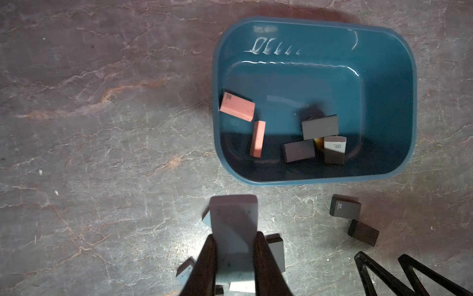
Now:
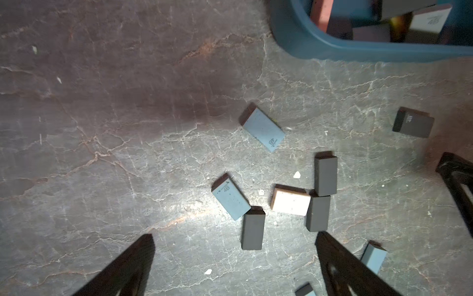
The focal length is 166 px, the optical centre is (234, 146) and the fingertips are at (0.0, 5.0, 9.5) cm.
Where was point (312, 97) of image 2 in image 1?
[260, 192]
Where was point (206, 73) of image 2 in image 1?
[173, 180]
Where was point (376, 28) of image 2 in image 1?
[302, 142]
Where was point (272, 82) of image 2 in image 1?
[226, 183]
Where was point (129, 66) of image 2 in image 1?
[113, 179]
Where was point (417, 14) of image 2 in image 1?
[326, 141]
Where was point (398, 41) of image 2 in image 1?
[321, 151]
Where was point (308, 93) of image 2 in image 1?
[256, 189]
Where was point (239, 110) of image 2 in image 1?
[200, 206]
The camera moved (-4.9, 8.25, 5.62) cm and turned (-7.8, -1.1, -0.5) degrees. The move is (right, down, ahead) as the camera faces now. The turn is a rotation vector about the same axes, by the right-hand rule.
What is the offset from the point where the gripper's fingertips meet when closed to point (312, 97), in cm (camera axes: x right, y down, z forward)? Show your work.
In image 1: (260, 192)
Lens distortion: small, but non-square pixels can throw off triangulation
Estimated depth ≈ 19.3 cm
Right of the camera ≈ 9.1 cm
Down from the camera ≈ -5.4 cm
Offset = (right, down, depth) - fingertips = (9.1, -5.4, 19.3) - (0.0, 5.0, 9.5) = (9.1, -10.4, 9.8) cm
Between the fingers? no
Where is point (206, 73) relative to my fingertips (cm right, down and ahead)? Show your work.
In image 1: (173, 180)
Lens distortion: small, but non-square pixels can throw off triangulation
Estimated depth ≈ 17.4 cm
Right of the camera ≈ -3.0 cm
Down from the camera ≈ -7.2 cm
Offset = (right, down, depth) - fingertips = (-3.0, -7.2, 17.4) - (0.0, 5.0, 9.5) = (-3.0, -12.2, 7.9) cm
Between the fingers? no
